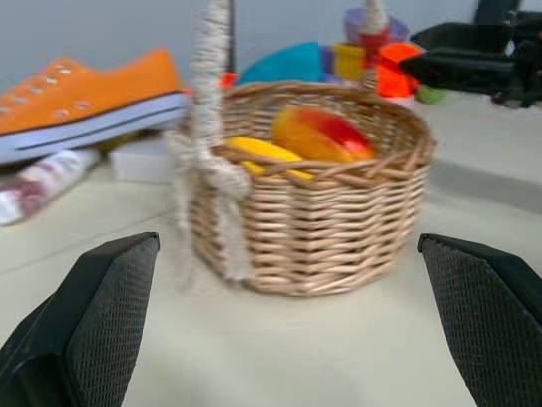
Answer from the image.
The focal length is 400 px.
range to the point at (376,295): 28 cm
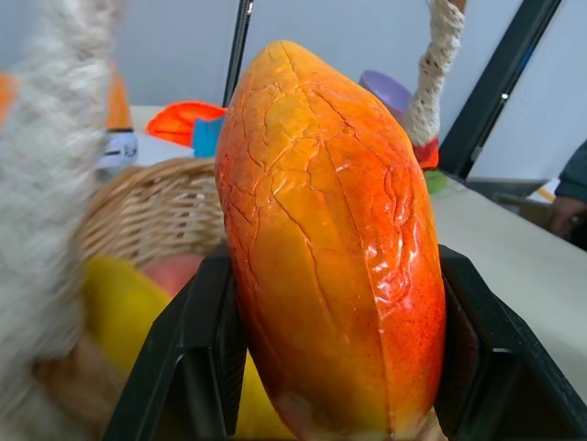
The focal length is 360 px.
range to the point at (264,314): 6 cm
